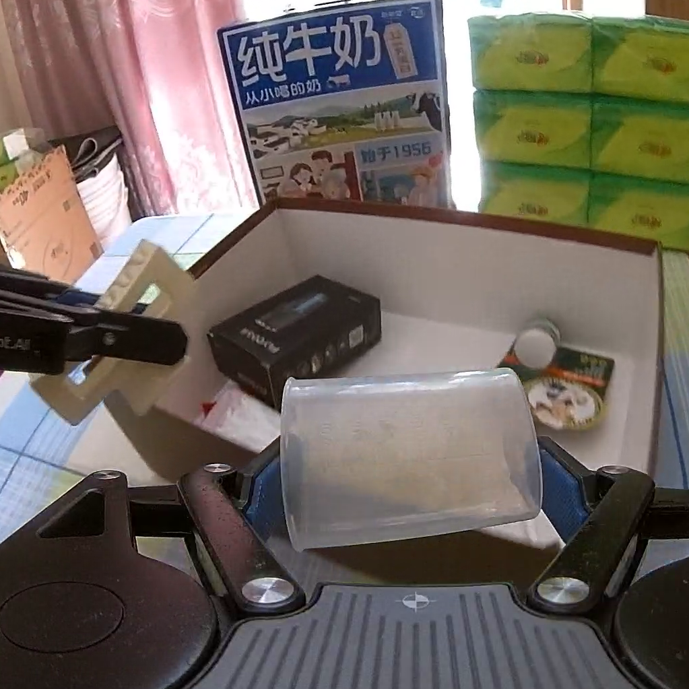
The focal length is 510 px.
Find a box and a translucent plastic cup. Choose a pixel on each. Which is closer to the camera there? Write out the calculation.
Box: pixel (316, 324), depth ≈ 40.3 cm
Translucent plastic cup: pixel (399, 455), depth ≈ 12.3 cm
Compare the depths: 12.3 < 40.3
Answer: translucent plastic cup
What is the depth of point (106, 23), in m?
1.163
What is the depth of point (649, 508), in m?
0.082
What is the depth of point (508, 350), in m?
0.423
